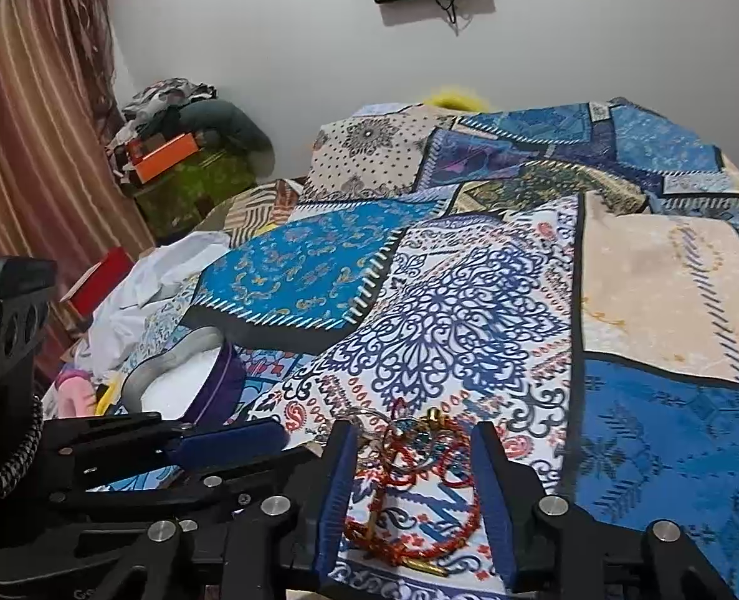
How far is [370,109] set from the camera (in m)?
0.753

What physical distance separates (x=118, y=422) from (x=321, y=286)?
0.698 ft

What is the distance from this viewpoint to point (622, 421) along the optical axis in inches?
4.98

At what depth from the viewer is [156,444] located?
0.494 ft

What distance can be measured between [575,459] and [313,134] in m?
1.745

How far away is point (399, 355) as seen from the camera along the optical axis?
0.626 feet

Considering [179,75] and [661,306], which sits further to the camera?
[179,75]

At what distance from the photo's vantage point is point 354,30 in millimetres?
1249

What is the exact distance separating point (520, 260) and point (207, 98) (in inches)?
70.01

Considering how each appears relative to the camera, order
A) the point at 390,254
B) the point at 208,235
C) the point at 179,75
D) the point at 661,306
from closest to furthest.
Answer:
the point at 661,306 < the point at 390,254 < the point at 208,235 < the point at 179,75

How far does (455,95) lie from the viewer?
130.2 cm

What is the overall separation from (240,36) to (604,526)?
194.3 centimetres

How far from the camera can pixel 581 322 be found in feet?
0.610

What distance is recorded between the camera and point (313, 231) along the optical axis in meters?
0.424

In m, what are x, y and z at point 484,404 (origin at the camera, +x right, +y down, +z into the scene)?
(0.049, 0.044, 0.155)

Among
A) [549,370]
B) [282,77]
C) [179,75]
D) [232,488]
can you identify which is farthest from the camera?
[179,75]

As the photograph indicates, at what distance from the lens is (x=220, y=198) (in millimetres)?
1625

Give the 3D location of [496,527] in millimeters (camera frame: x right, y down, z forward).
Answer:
(29, 52, 74)

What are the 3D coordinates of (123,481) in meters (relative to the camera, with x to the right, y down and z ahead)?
(-0.182, 0.123, 0.213)

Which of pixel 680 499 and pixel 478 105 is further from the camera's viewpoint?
pixel 478 105

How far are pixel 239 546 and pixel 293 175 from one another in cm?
190.0

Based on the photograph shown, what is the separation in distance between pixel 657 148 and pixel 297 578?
0.723m
